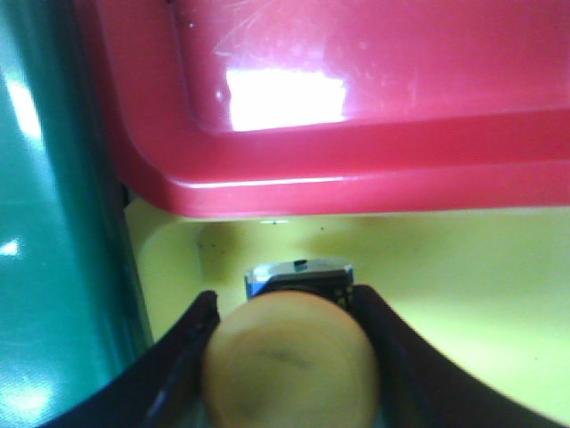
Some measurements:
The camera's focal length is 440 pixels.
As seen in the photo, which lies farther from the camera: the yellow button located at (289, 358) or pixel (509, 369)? pixel (509, 369)
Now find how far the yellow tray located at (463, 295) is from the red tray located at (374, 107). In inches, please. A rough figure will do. 3
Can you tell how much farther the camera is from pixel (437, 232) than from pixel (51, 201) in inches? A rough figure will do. 2
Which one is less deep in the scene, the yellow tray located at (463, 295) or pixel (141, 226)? pixel (141, 226)
